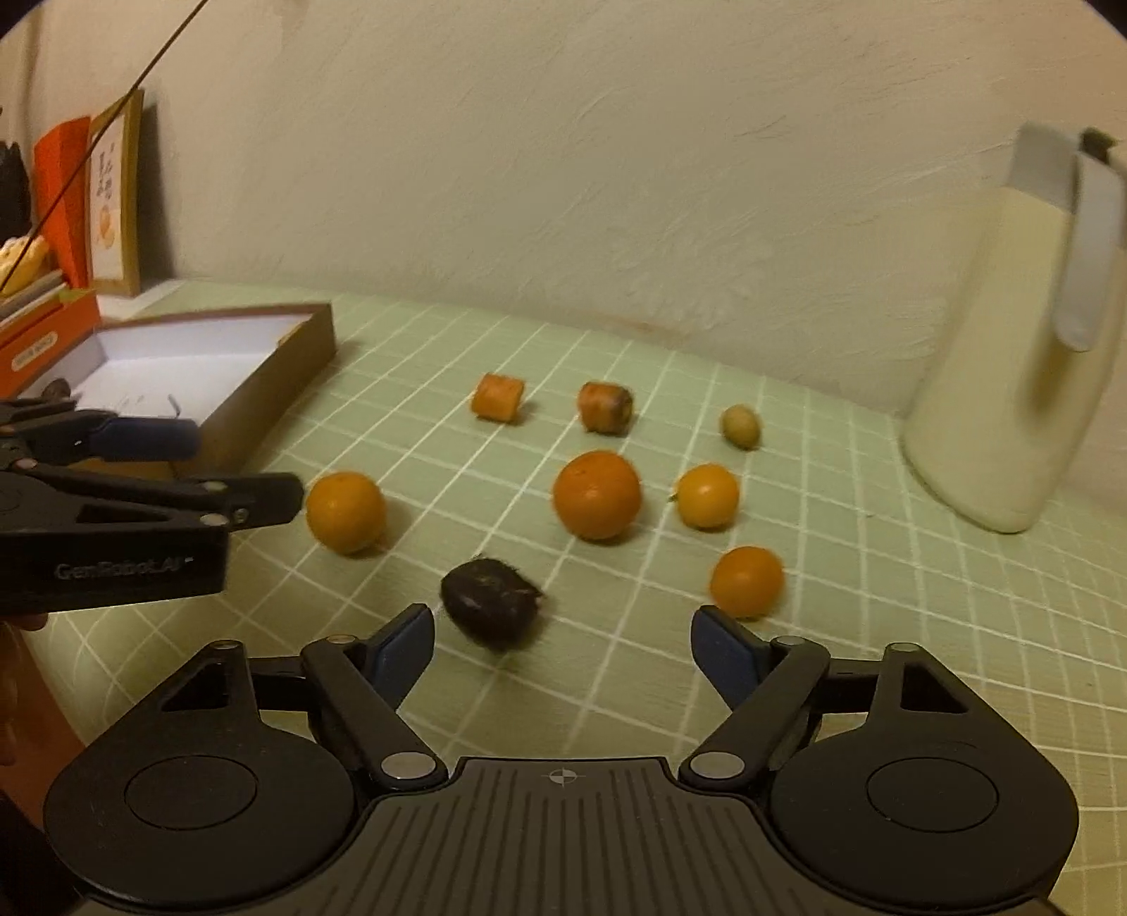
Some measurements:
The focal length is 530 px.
[request] For this image, determine the depth of the orange-brown fruit near x=596, y=491. Answer in a sentence.
[reply] In camera coordinates, the orange-brown fruit near x=596, y=491 has a depth of 0.240 meters.
[request] The orange-brown fruit near x=596, y=491 less wide than 0.02 meters? Reply YES or NO.
[reply] NO
[request] will need to grip the orange carrot stub near x=499, y=395, how wide is it
Answer in a sentence.
[reply] A grasp on the orange carrot stub near x=499, y=395 requires a jaw opening of about 0.030 meters.
[request] Tell me how far into the scene the brown box sits, measured from the camera. Answer in a sentence.
[reply] The scene depth at the brown box is 0.380 meters.
